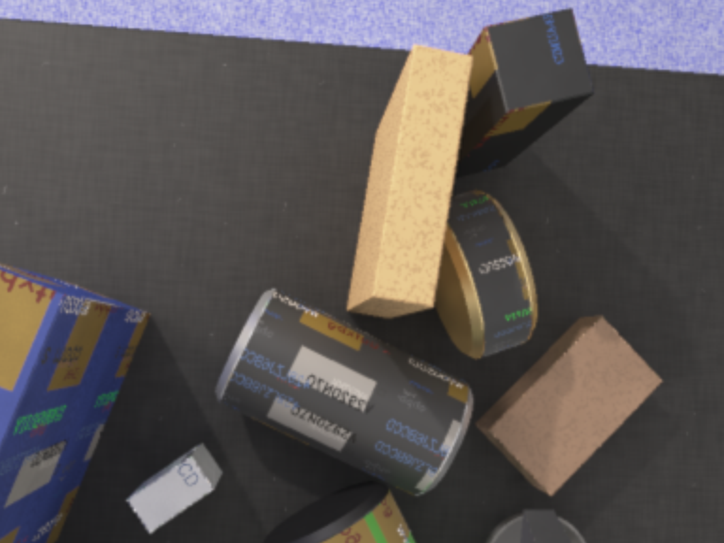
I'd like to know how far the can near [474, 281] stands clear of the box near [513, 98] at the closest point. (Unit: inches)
0.6 in
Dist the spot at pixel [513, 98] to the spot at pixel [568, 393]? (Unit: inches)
6.9 in
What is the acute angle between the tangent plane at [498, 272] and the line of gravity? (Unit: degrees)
86 degrees
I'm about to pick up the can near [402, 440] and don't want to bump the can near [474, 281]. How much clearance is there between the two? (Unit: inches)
0.5 in
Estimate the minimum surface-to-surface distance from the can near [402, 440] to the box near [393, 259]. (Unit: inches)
0.3 in
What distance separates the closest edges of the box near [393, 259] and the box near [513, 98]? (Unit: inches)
0.3 in
